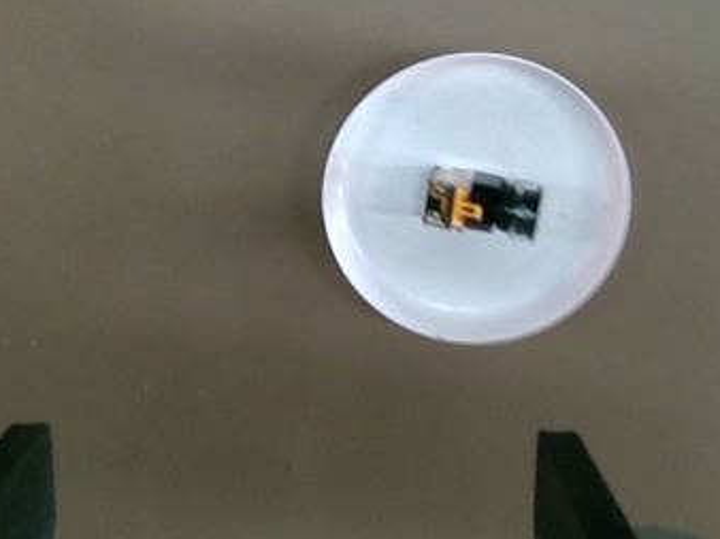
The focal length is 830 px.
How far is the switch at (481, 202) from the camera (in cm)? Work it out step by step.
Physical size ≈ 6.4 cm
Edges: (427, 195), (537, 211)
Size in the image = √((537 − 427)² + (211 − 195)²) = 111 px
Depth = focal length × physical size / size in the image = 830 × 6.4 / 111 = 47.9 cm
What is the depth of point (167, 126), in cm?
52.7
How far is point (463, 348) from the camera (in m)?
0.55
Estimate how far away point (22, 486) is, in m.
0.14
